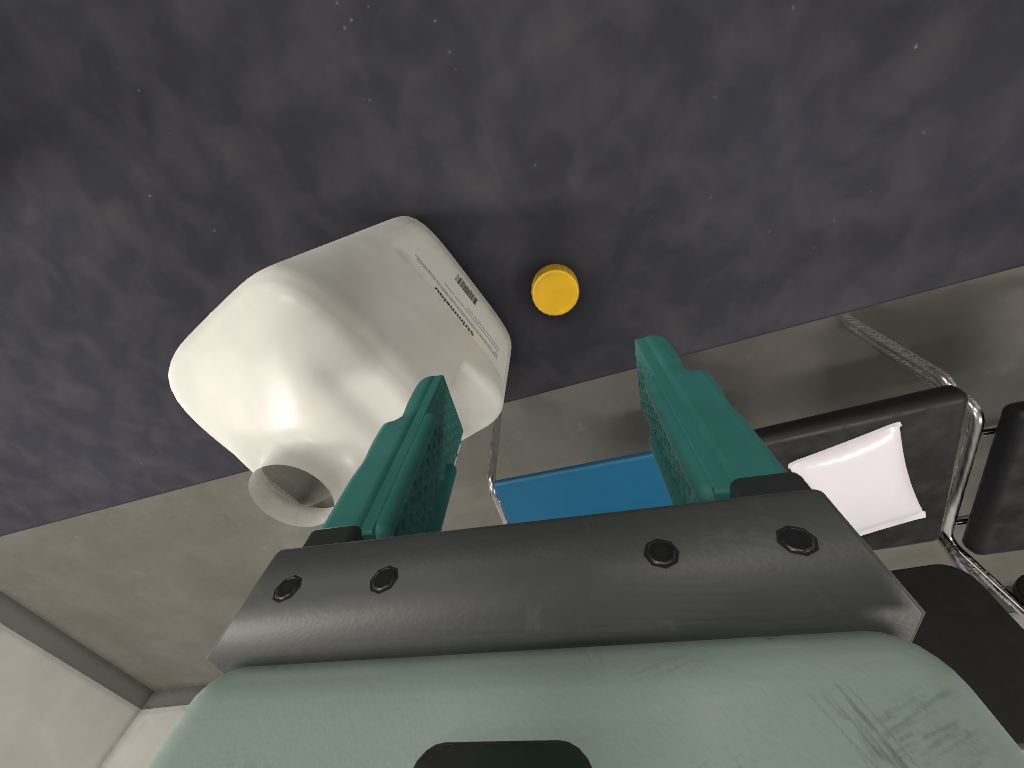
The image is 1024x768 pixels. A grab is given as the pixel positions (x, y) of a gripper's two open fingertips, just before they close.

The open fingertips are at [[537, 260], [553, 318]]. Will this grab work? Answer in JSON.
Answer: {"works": true}

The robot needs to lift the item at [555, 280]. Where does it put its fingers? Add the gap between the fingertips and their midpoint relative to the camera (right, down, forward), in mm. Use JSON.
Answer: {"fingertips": [[531, 268], [576, 307]], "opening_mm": 62, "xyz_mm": [43, -98, 401]}

